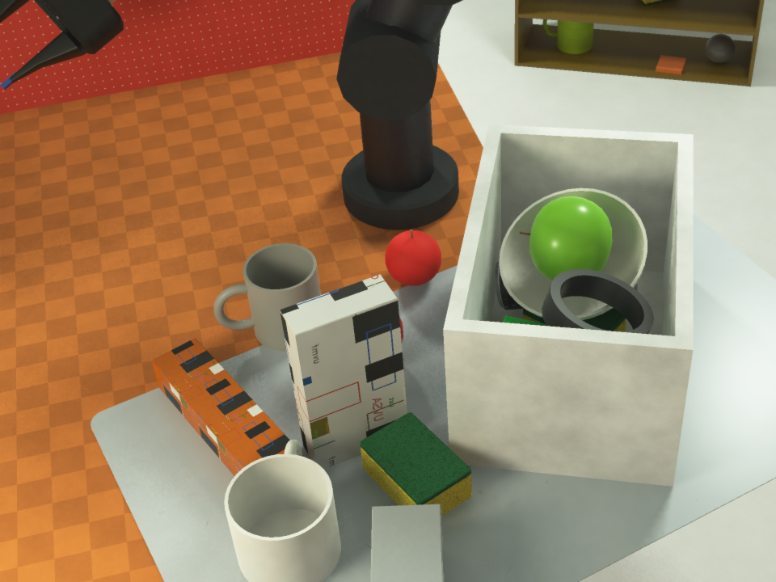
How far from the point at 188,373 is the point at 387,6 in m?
0.42

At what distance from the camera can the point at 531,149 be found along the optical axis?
119.3 cm

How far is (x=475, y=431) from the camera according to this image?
1058mm

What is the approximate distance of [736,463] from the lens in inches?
42.23

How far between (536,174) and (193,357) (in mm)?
389

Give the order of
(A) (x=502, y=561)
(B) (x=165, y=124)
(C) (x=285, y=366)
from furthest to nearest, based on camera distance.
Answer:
(B) (x=165, y=124)
(C) (x=285, y=366)
(A) (x=502, y=561)

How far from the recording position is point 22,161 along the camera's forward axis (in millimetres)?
1510

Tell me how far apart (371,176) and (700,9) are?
164.4cm

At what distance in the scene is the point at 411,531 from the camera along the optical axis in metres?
0.96

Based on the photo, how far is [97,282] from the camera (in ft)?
4.34

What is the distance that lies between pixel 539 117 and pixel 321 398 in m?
1.77

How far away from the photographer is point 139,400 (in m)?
1.18

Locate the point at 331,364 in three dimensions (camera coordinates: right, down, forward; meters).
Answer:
(-0.048, 0.062, 1.020)

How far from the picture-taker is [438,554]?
0.94m

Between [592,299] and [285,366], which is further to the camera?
[285,366]

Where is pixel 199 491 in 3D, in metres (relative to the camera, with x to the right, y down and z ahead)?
(-0.172, 0.183, 1.090)

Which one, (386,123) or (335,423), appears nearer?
(335,423)
